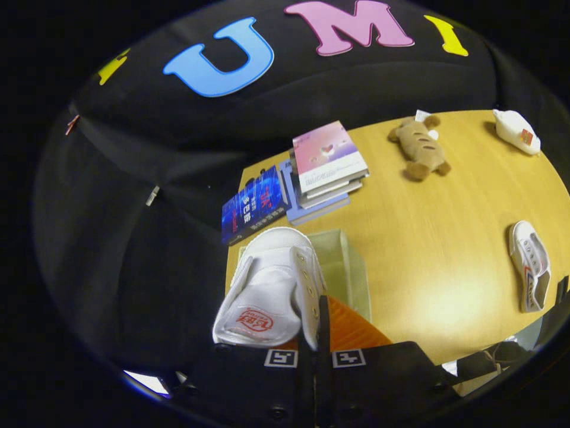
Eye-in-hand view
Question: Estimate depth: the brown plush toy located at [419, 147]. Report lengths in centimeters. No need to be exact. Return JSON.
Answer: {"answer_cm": 36}

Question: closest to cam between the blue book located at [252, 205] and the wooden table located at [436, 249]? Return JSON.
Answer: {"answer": "wooden table"}

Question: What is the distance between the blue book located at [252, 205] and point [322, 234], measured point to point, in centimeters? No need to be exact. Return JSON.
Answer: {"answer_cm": 33}

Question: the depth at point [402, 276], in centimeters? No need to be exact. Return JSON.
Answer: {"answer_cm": 32}

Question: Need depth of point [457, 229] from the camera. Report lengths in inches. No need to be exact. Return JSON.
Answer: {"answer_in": 11}

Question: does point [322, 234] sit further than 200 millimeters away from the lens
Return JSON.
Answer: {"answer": true}

